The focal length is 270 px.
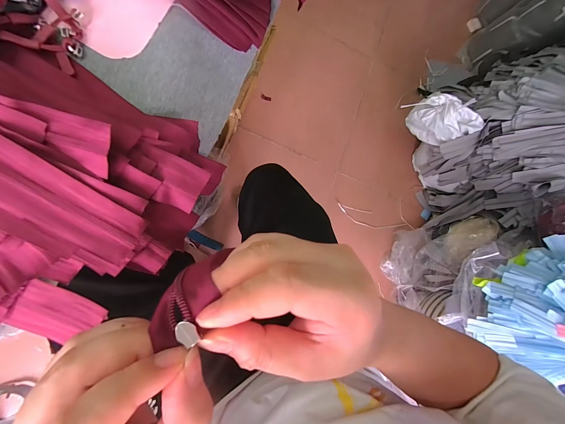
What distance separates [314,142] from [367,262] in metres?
0.524

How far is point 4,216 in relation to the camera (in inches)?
7.08

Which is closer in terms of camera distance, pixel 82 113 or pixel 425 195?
pixel 82 113

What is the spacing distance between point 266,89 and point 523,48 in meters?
1.016

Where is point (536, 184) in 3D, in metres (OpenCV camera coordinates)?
(0.785, -0.086, 0.823)

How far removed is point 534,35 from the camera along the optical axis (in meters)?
1.011

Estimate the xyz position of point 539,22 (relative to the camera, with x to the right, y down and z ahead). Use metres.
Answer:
(0.957, -0.705, 0.989)

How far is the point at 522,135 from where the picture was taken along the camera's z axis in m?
0.832

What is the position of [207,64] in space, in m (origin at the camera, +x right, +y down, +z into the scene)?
(-0.077, -0.152, 0.273)

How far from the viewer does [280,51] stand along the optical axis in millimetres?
1070

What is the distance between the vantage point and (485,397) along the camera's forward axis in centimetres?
24.9

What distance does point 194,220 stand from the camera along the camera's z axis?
0.264 meters

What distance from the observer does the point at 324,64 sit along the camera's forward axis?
1.124m

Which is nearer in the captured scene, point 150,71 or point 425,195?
point 150,71

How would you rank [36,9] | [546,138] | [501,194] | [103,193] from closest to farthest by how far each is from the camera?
[103,193], [36,9], [546,138], [501,194]

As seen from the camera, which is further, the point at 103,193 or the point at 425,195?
the point at 425,195

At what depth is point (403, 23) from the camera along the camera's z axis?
1.198 metres

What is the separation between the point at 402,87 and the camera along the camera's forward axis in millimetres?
1173

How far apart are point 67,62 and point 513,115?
1.119 m

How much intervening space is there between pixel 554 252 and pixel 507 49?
89.5cm

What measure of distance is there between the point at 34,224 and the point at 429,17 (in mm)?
1604

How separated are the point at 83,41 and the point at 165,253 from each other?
7.98 inches

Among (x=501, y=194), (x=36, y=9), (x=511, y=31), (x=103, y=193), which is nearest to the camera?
(x=103, y=193)
